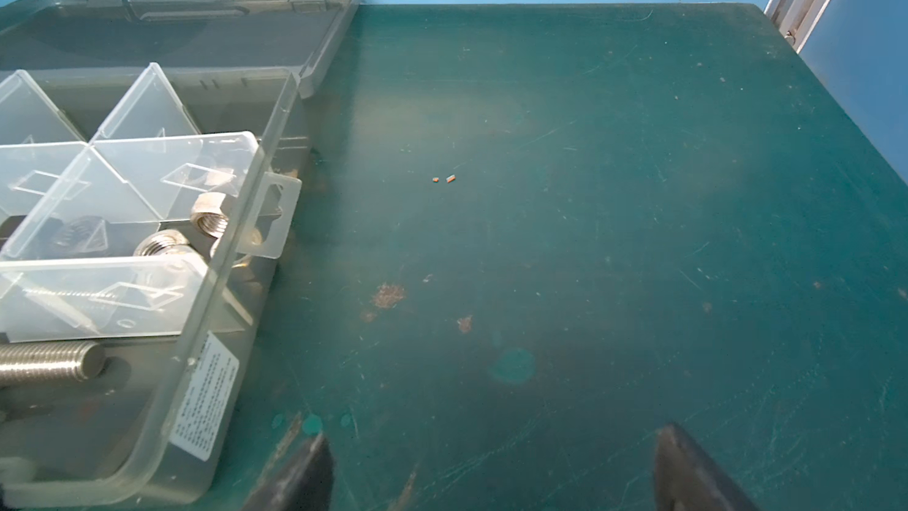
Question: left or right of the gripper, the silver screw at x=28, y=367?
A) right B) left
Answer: B

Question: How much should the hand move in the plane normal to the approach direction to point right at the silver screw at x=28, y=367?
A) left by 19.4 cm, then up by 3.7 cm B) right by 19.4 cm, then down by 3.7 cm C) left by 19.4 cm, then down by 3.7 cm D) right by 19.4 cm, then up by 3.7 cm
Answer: C

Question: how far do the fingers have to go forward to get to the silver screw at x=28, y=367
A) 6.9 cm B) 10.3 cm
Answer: A

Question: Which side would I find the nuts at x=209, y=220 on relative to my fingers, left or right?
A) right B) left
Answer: B

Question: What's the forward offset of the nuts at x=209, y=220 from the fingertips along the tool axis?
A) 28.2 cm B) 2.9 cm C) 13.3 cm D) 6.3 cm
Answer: C

